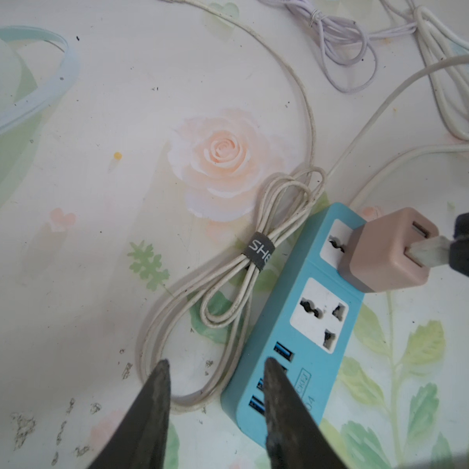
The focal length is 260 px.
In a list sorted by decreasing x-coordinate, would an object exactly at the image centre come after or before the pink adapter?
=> after
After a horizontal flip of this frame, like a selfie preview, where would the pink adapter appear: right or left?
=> left
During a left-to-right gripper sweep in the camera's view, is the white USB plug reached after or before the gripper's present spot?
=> after
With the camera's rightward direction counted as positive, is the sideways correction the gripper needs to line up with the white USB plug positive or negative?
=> positive
